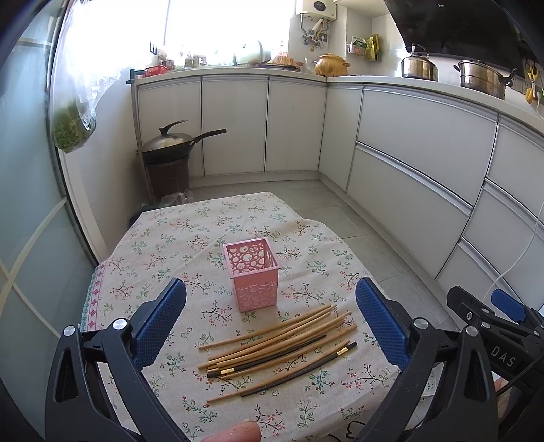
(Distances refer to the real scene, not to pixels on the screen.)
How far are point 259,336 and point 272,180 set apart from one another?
4.118ft

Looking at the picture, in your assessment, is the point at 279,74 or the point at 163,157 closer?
the point at 163,157

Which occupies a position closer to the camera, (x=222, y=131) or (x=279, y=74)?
(x=222, y=131)

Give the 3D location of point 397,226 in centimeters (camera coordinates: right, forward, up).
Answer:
(55.7, 81.5, -2.0)

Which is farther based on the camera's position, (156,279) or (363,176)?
(363,176)

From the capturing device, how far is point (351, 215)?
1148mm

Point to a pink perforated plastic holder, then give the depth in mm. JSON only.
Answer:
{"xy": [253, 274], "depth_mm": 288}

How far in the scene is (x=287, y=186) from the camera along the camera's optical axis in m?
1.424

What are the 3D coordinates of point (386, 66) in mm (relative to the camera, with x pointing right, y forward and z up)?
(903, 1129, 1229)

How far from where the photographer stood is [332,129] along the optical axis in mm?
1212

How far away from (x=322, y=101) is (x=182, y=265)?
1.304 m

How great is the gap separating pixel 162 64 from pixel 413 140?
6.002 ft

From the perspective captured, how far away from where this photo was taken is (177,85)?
927 millimetres

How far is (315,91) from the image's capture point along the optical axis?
1.153m

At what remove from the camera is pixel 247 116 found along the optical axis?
115.4 cm

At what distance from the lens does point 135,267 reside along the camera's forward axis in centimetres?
39.5

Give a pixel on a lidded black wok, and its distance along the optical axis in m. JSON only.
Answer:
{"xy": [172, 145], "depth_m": 0.855}

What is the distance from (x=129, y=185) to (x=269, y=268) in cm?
97.9

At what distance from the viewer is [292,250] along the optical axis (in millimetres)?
483
